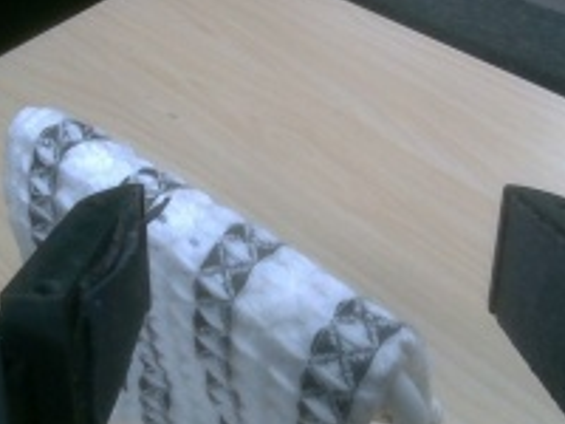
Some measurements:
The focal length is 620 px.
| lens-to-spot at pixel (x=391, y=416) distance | 5.5 inches |
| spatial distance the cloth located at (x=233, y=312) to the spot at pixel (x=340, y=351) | 1.1 inches |
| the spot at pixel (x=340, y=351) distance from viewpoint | 5.2 inches |
